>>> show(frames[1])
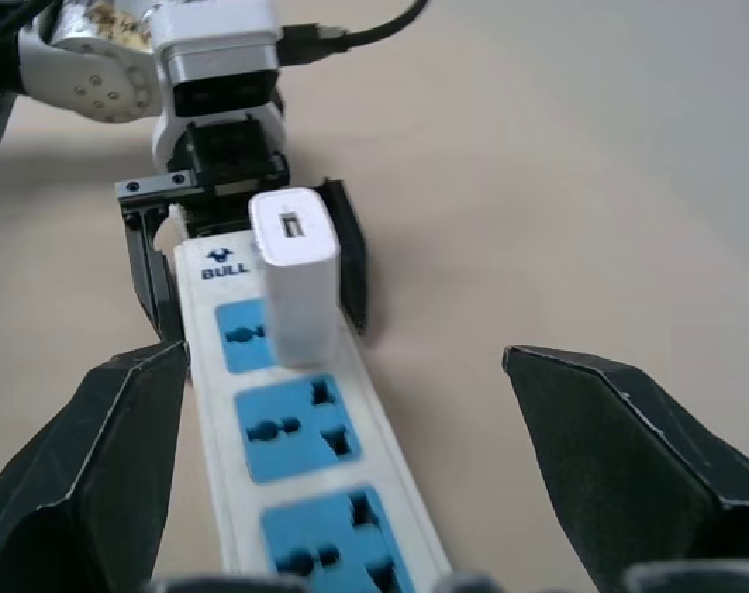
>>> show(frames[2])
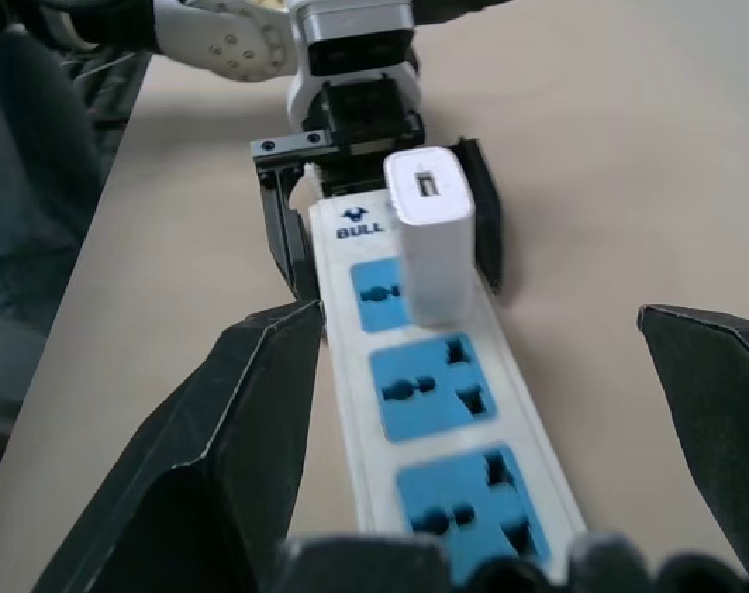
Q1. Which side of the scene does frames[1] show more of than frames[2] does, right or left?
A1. right

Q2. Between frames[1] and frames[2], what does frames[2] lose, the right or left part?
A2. right

